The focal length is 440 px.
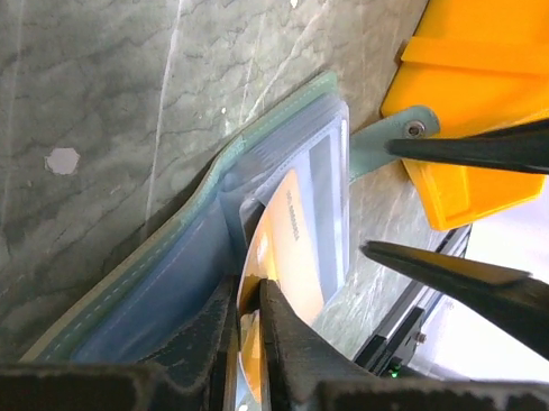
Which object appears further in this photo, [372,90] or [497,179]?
[497,179]

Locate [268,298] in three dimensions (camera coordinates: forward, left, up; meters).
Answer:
(0.125, 0.002, -0.027)

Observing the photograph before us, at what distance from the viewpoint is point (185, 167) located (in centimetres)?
13.3

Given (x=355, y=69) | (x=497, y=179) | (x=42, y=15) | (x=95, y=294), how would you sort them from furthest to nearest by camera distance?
(x=497, y=179) → (x=355, y=69) → (x=95, y=294) → (x=42, y=15)

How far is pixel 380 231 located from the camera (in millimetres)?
300

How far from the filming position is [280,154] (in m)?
0.145

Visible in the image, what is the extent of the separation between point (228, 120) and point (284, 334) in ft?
0.246

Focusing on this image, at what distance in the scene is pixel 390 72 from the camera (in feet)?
0.783

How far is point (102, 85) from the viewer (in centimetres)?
10.3

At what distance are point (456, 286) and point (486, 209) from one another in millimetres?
172

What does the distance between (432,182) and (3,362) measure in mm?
214

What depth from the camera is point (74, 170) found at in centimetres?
10.3

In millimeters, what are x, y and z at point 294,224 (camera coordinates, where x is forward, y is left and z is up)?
(157, -7, -7)

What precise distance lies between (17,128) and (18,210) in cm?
1.8

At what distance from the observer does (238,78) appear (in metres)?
0.142

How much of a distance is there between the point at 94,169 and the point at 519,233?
58.9 cm

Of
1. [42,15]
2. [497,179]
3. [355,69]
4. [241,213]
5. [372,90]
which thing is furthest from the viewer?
[497,179]

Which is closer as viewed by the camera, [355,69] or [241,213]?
[241,213]

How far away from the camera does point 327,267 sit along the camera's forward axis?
0.643 feet

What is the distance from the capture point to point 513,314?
5.50 inches

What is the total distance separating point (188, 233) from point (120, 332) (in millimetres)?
33

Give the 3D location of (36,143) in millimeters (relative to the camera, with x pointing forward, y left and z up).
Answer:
(94, 52, 14)

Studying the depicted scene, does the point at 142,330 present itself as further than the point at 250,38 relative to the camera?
No
